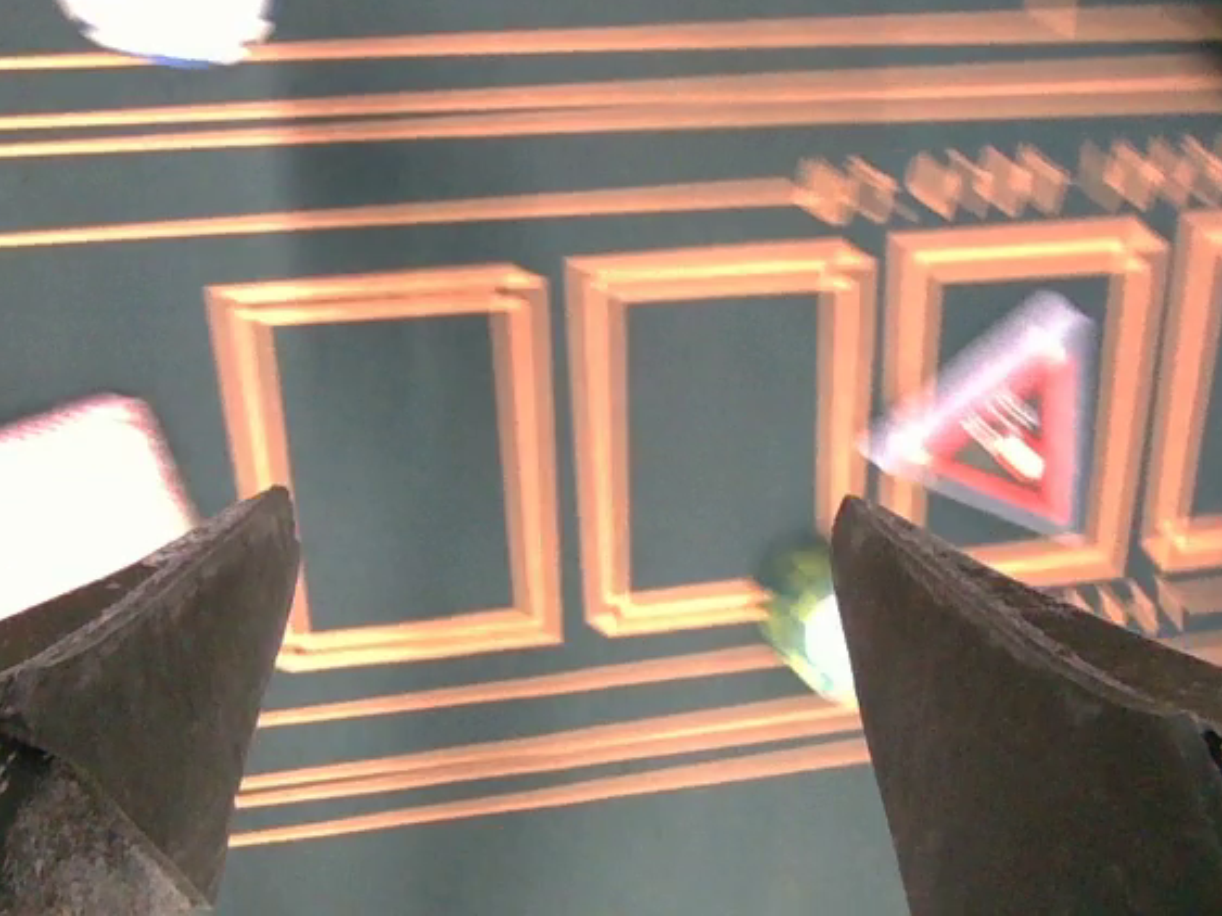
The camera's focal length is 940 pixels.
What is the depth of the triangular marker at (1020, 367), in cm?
27.3
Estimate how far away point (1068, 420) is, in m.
0.28
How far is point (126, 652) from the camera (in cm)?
9.0
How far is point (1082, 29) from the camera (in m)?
0.25
